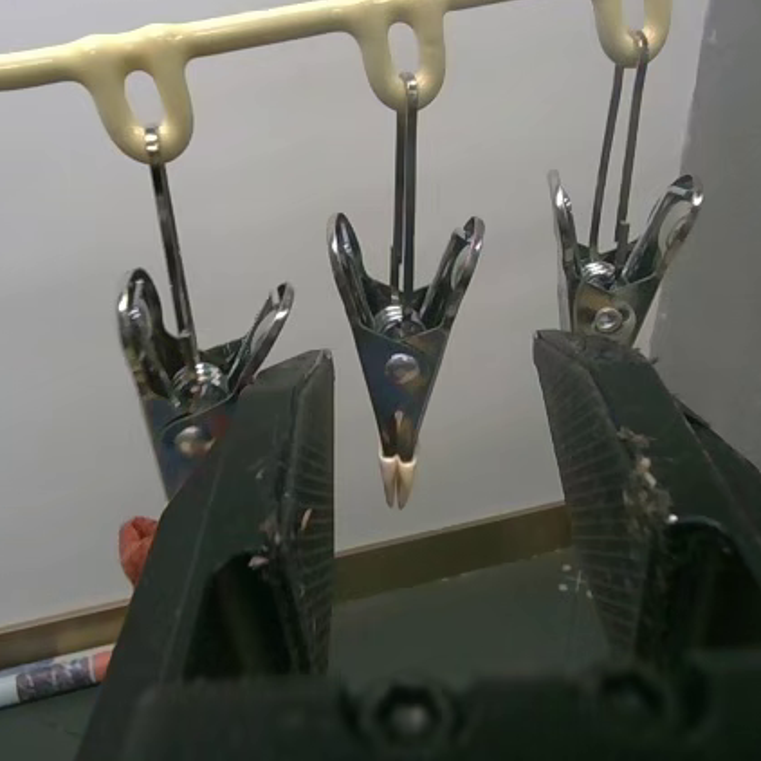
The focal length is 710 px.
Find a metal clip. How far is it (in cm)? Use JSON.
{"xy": [403, 323], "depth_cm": 15.4}
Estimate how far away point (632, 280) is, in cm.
22.7
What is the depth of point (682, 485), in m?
0.07
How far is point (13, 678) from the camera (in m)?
0.93
